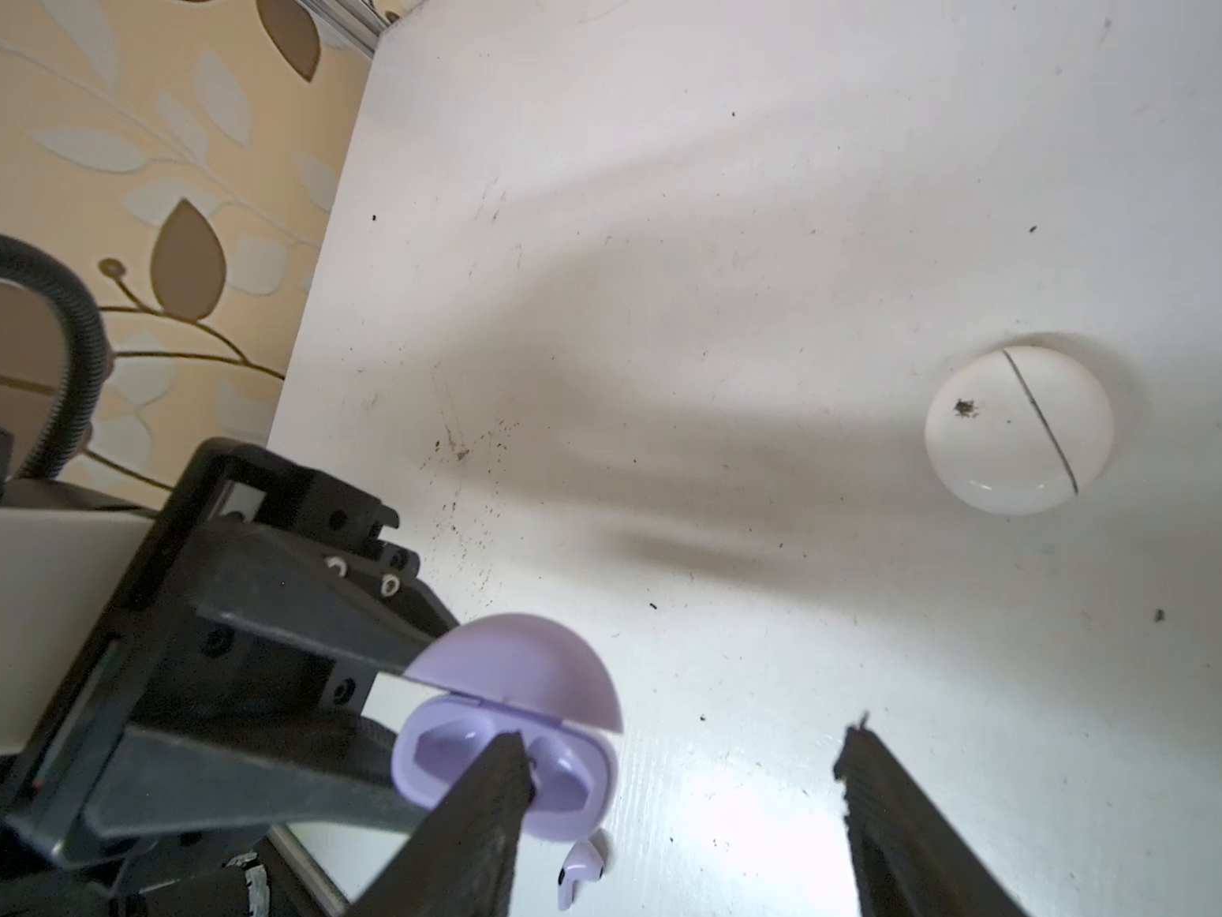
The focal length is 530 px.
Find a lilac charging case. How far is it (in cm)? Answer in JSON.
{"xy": [524, 675], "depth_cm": 10.8}
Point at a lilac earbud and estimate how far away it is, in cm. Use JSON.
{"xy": [581, 862], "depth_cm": 22.5}
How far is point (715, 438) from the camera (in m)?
0.243
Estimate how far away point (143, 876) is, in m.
0.129
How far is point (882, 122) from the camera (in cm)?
22.9
